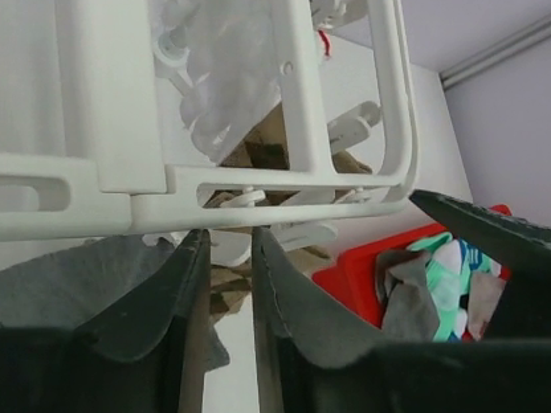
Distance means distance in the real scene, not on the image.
From the spot at (511, 28) to the spot at (529, 268) it is 0.86 metres.
The distance from the camera to the spot at (511, 28) comes out to 0.94 metres.
In this image, the depth of the spot at (529, 268) is roughly 0.22 metres.
From the lens, the spot at (521, 150) is about 0.97 metres away.
The camera depth at the spot at (457, 261) is 0.80 metres.
Taking depth into account, the spot at (521, 150) and the spot at (457, 261) are 0.30 metres apart.
Measured point to point, the spot at (0, 134) and the spot at (248, 362) are 0.35 metres apart.
The estimated depth of the spot at (248, 362) from the camera is 0.58 metres.
